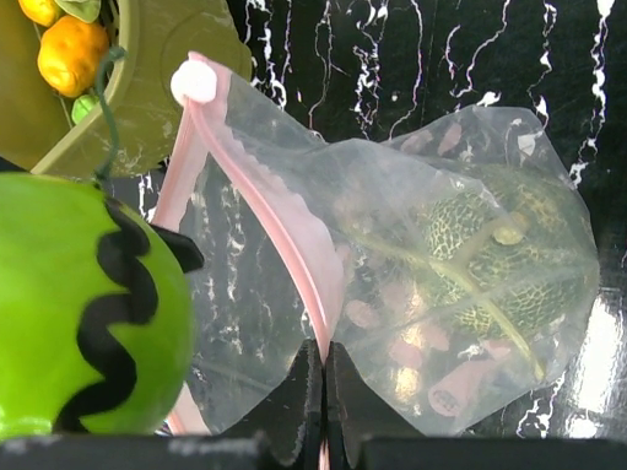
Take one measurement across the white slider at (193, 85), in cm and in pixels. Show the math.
True size ~ 1.4 cm
Endpoints: (193, 60), (193, 101)
Size in the image = 101 - 60 = 41 px
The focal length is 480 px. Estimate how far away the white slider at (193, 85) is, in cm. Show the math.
Depth = focal length * true size / size in the image = 480 * 1.4 / 41 = 16.4 cm
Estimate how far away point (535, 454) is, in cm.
3.3
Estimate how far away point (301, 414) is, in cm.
8.8
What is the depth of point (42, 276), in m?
0.105
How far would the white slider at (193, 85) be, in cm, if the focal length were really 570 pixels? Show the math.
Depth = focal length * true size / size in the image = 570 * 1.4 / 41 = 19.5 cm
